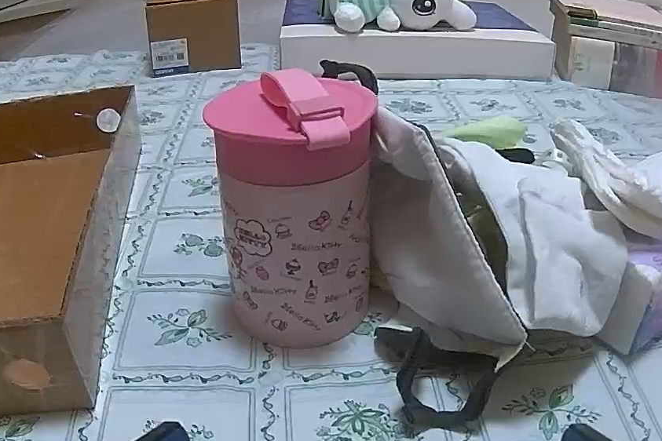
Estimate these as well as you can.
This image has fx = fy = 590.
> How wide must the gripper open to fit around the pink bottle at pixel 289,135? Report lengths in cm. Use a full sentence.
Measured across, the pink bottle at pixel 289,135 comes to 7.8 cm.
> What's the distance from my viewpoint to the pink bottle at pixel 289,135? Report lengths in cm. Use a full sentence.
In camera coordinates, the pink bottle at pixel 289,135 has a depth of 26.3 cm.
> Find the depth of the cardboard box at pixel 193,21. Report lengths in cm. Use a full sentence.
Looking through the camera, the cardboard box at pixel 193,21 is about 67.7 cm away.
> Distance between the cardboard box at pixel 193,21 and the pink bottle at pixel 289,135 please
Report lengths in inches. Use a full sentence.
The estimated distance from the pink bottle at pixel 289,135 to the cardboard box at pixel 193,21 is 21.0 in.
